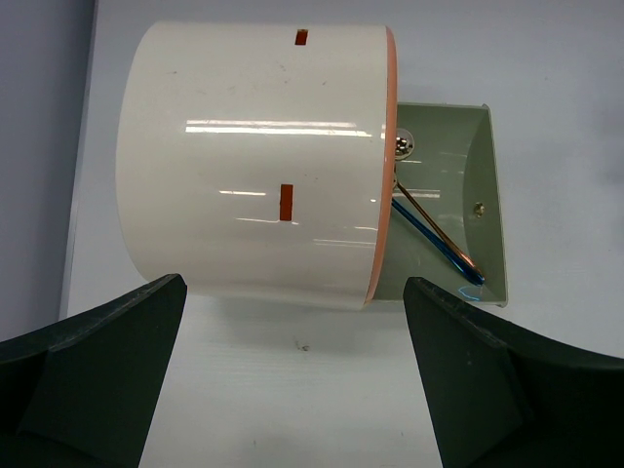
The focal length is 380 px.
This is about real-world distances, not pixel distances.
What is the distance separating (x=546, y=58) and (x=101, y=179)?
2.011ft

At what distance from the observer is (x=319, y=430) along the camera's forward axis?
421mm

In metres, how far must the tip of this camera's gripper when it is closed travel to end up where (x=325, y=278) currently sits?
0.092

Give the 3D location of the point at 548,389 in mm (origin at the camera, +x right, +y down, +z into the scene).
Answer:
(40, 25, 63)

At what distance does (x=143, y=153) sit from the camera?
225 mm

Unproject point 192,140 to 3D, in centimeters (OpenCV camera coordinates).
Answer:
(-6.8, -5.9, 22.5)

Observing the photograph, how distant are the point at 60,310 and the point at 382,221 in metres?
0.432

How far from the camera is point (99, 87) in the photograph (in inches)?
20.20

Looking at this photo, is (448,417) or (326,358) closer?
(448,417)

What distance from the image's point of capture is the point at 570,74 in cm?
50.6

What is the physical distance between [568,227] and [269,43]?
0.425 m

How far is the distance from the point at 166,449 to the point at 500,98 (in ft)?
1.949

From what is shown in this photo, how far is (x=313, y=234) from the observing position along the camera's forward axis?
0.227m

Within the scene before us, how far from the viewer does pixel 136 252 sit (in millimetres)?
242

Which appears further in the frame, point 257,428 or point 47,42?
point 47,42

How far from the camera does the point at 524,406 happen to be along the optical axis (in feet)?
0.230

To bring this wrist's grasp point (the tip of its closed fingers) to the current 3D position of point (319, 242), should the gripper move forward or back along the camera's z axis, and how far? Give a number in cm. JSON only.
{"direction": "forward", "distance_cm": 7.9}

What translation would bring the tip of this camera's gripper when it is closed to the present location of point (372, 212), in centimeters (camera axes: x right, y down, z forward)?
(4.3, -3.3, 7.5)

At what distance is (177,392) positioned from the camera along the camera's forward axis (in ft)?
1.415

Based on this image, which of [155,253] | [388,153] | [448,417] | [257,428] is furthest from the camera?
[257,428]

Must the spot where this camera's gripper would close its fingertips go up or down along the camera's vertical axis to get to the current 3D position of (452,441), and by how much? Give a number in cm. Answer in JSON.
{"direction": "down", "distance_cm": 3.8}

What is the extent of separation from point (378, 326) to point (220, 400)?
0.653 ft

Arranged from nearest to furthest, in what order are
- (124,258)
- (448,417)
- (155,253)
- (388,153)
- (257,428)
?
(448,417), (388,153), (155,253), (257,428), (124,258)

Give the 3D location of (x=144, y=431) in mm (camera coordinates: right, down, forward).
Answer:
(-50, 59, 116)

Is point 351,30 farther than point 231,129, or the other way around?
point 351,30

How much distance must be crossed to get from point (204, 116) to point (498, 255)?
1.030 feet

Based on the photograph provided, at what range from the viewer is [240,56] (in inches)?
9.45
